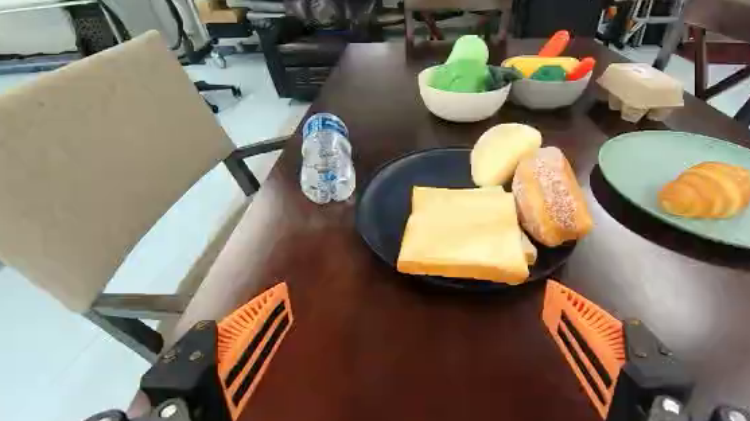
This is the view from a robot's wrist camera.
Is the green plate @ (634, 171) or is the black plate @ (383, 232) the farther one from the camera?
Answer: green plate
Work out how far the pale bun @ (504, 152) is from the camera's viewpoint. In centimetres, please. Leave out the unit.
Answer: 38.6
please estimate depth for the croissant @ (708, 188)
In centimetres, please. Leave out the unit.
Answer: 35.2
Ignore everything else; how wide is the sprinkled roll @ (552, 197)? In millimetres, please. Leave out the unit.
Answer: 62
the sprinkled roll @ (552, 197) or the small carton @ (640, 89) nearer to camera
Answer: sprinkled roll
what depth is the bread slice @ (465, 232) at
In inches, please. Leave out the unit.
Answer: 11.9
